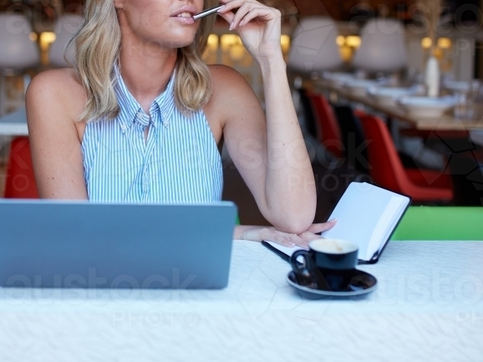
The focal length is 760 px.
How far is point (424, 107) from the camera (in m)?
3.402
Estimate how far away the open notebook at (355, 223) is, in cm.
115.5
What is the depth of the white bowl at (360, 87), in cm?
466.6
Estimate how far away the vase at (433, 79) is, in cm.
389.6
